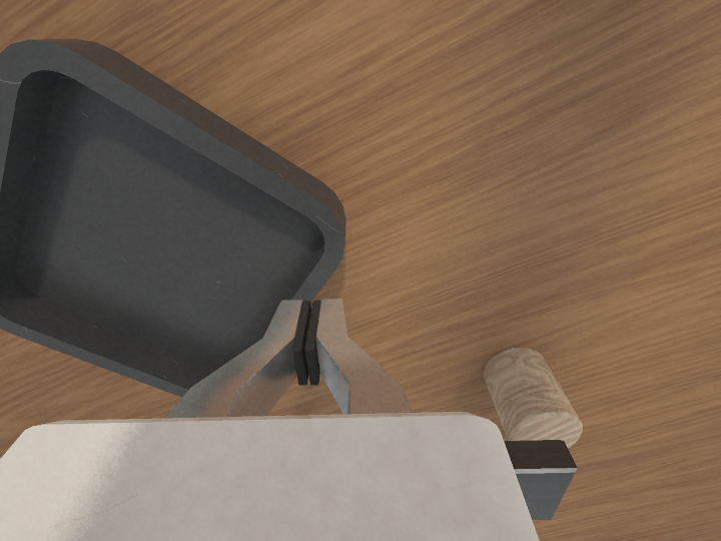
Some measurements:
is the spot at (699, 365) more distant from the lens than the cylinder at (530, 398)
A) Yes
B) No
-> A
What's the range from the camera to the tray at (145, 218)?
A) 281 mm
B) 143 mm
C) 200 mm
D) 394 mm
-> B
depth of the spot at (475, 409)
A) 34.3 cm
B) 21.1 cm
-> B
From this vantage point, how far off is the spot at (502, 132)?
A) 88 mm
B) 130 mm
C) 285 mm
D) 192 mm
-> B
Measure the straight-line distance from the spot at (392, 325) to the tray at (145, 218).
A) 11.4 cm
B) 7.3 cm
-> A
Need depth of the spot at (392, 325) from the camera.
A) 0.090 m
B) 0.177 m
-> B
